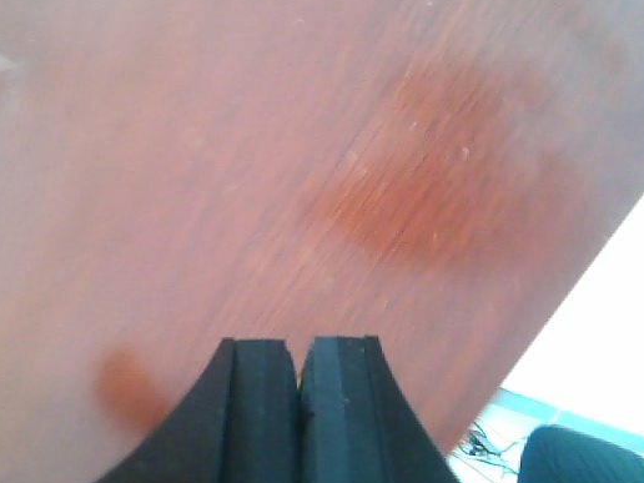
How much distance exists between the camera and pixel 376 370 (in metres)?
0.098

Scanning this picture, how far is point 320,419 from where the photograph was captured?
86mm

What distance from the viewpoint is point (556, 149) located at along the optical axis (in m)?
0.252

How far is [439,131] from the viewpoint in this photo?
0.840 feet

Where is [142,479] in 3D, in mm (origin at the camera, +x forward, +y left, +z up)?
(71, 21, -27)

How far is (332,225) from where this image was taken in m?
0.262

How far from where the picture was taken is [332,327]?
0.886ft

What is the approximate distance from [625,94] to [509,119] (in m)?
0.044

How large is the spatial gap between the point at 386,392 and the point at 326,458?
1.8 centimetres

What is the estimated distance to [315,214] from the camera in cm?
26.2

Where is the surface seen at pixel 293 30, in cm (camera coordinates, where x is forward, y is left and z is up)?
(25.3, 1.2, 8.7)

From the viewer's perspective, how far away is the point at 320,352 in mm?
101

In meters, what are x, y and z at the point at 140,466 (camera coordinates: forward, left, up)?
(0.074, 0.022, -0.027)

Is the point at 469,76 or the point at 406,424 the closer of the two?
the point at 406,424

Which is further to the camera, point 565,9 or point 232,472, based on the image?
point 565,9

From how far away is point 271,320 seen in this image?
10.78 inches

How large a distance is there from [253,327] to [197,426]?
194 millimetres

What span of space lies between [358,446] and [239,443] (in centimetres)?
1.6

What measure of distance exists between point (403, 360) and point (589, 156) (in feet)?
0.369

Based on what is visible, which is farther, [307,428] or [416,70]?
[416,70]
